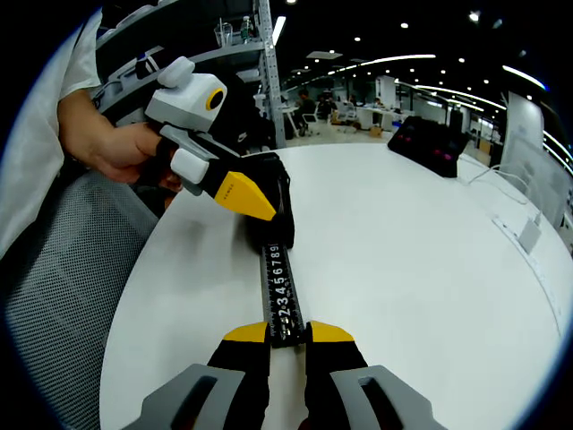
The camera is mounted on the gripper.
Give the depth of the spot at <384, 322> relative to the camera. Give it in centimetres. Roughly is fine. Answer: Somewhere near 12 centimetres.
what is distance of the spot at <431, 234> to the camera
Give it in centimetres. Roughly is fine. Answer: I'd say 19 centimetres.
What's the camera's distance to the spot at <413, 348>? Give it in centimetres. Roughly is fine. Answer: Roughly 9 centimetres from the viewpoint.
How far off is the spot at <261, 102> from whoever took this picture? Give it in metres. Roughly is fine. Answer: Around 0.99 metres.
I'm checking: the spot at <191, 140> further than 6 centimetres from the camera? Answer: yes
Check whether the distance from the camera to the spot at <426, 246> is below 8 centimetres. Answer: no
